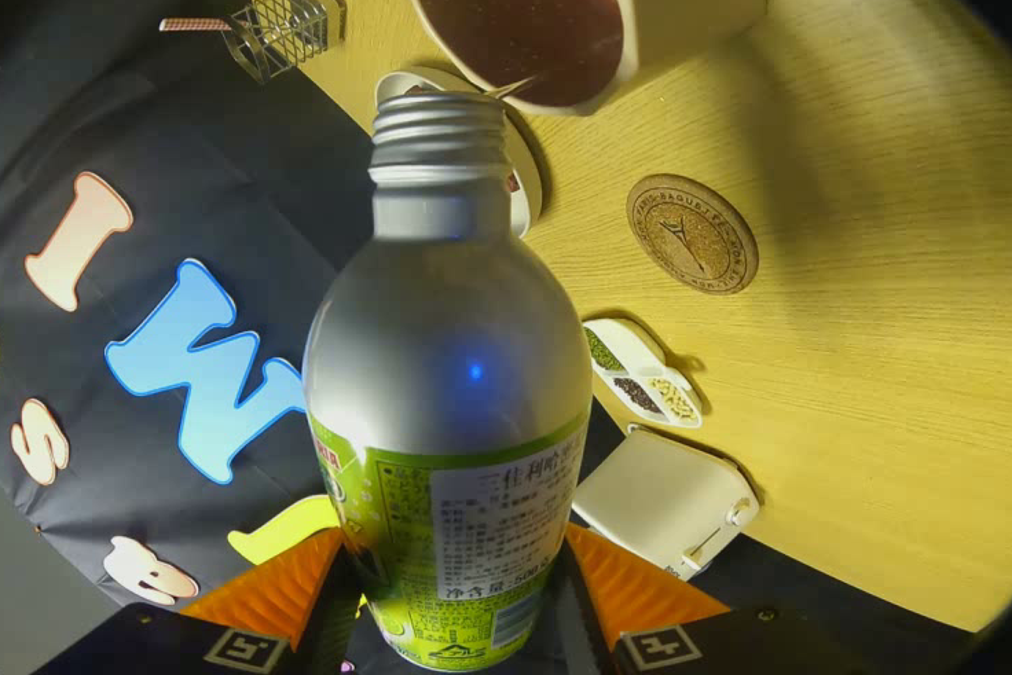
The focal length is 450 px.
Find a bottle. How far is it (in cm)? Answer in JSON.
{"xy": [447, 356], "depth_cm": 7.4}
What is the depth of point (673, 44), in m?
0.078
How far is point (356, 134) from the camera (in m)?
0.612
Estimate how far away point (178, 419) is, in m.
0.677
